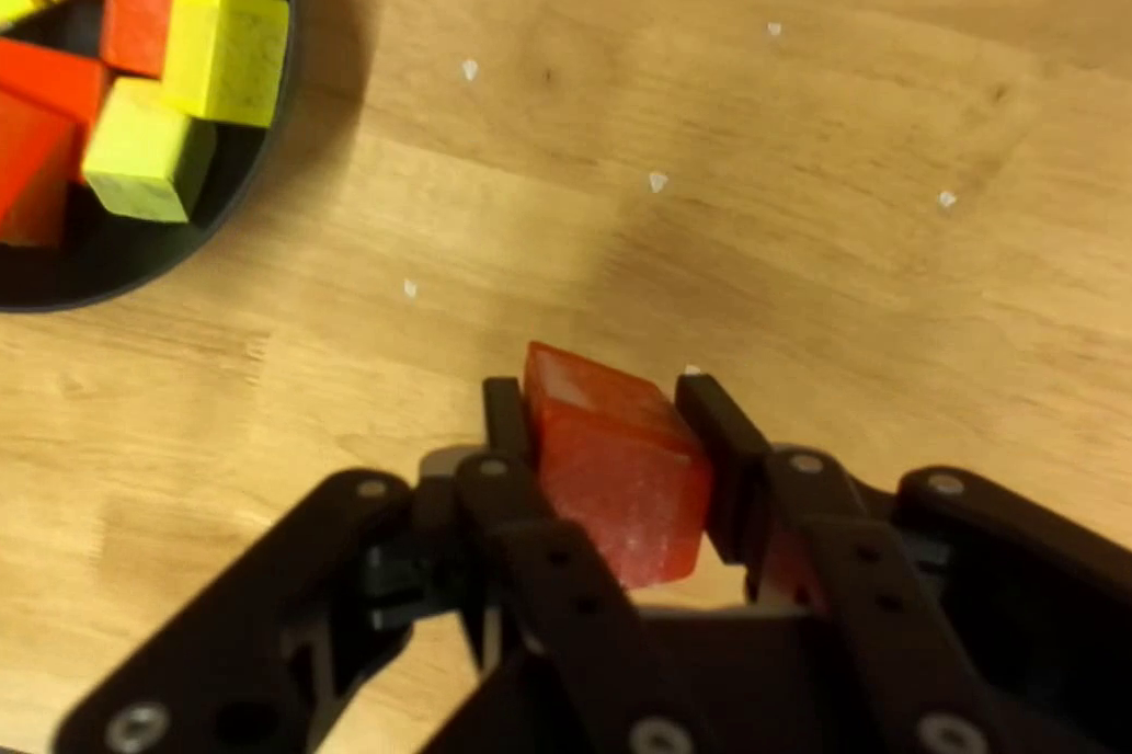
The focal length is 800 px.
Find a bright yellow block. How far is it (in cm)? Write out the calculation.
Location: (227, 37)
Edges: (168, 41), (284, 57)
Apparent span = √((284 − 168)² + (57 − 41)²) = 117 px
Real span ≈ 3.3 cm
Distance = focal length × real span / apparent span = 800 × 3.3 / 117 = 22.6 cm
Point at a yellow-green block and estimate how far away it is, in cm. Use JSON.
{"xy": [149, 155], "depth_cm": 23.9}
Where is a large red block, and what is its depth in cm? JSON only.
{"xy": [626, 470], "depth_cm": 15.1}
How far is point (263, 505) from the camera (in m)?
0.320
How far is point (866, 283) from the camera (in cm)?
27.8
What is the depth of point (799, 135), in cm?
26.6
